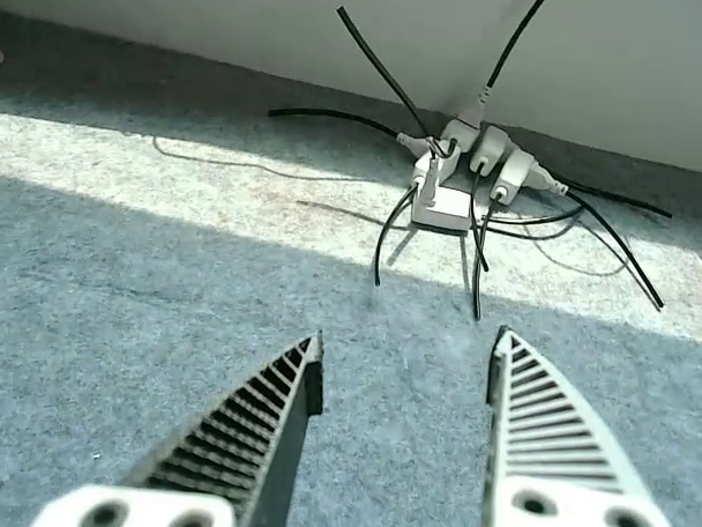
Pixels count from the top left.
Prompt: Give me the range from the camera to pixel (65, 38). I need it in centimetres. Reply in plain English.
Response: Approximately 53 cm.

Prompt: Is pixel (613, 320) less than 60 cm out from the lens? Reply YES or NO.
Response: YES

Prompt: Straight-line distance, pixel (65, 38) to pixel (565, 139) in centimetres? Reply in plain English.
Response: Roughly 53 cm.

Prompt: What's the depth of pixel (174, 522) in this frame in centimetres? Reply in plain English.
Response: It's about 7 cm away.

